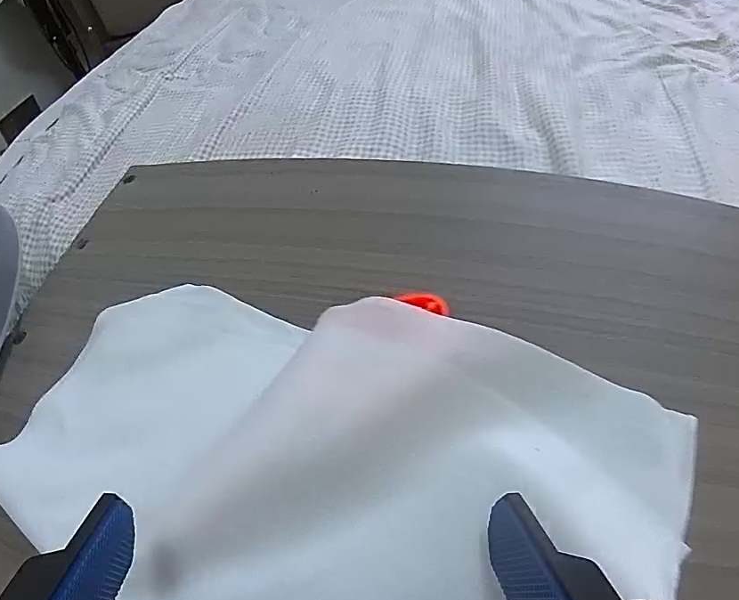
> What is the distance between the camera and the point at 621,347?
About 16 cm.
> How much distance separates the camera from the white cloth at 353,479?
It's roughly 14 cm from the lens.
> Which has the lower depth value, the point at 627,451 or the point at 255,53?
Pretty sure it's the point at 627,451.
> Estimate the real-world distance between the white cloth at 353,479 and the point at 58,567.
8 cm
